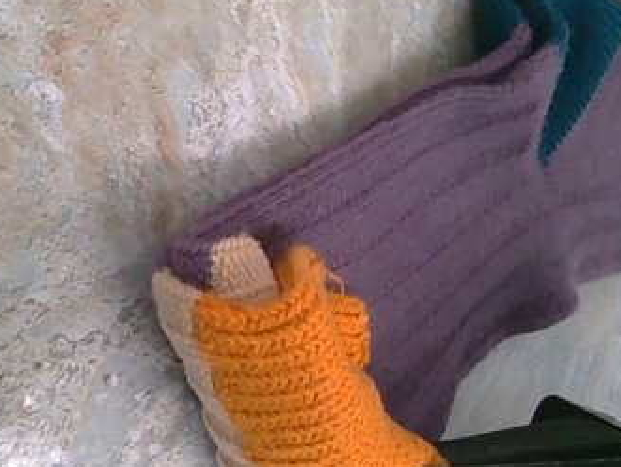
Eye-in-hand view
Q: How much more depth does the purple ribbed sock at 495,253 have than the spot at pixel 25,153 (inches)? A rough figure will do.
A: Around 4 inches deeper.
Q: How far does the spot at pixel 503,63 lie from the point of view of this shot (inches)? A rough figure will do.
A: The depth is 7 inches.
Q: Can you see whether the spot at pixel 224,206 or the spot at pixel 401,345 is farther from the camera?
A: Looks like the spot at pixel 401,345.
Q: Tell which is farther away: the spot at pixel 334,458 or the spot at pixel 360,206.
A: It would be the spot at pixel 360,206.
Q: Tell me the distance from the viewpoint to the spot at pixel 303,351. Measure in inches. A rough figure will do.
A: Around 5 inches.
